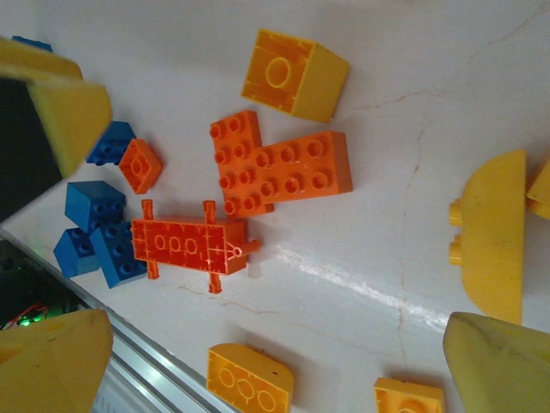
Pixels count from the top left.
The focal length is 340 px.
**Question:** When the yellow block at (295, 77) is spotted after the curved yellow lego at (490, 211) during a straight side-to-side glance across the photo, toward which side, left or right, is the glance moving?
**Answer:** left

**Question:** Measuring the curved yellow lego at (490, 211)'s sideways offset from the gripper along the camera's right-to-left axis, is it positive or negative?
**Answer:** negative

